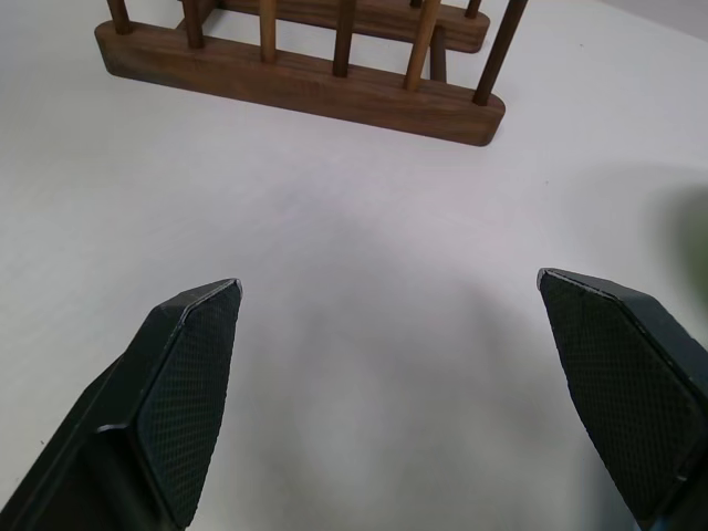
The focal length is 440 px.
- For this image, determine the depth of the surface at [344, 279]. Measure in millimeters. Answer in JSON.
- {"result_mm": 165}
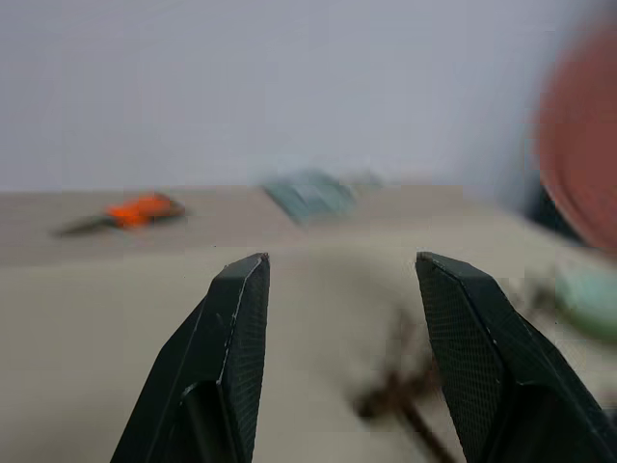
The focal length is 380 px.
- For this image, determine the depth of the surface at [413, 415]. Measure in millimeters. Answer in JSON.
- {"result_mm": 296}
